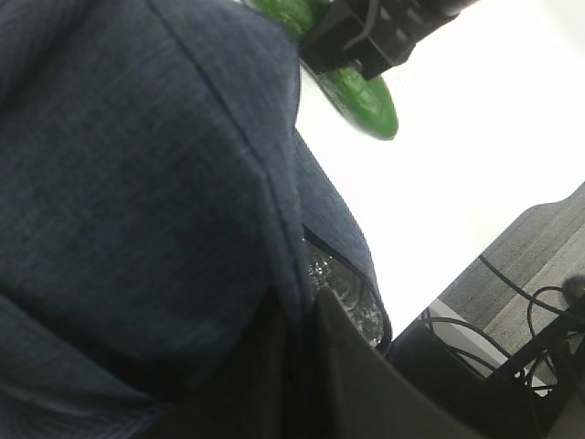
Which sits further from the lens, pixel (281,364) or pixel (420,139)?
Answer: pixel (420,139)
How far from pixel (499,310) is pixel (480,46)?
Answer: 121.3cm
I'm trying to tell which is farther from the camera, pixel (480,46) or pixel (499,310).
Answer: pixel (499,310)
Measure the straight-line distance from pixel (499,363) to pixel (494,225).
Answer: 31.5cm
